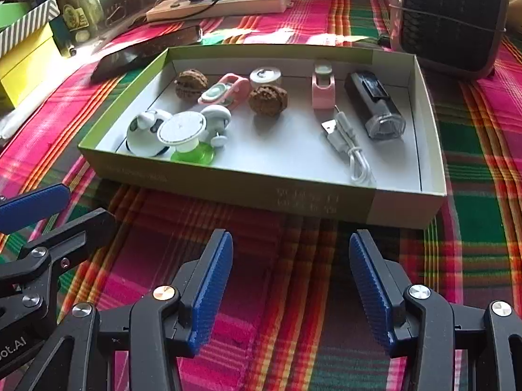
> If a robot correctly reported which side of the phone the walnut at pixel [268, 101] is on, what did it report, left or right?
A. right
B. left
A. right
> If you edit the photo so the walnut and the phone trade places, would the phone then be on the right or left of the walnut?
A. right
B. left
A. right
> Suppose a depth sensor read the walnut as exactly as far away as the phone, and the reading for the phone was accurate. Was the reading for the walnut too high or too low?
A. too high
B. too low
A. too high
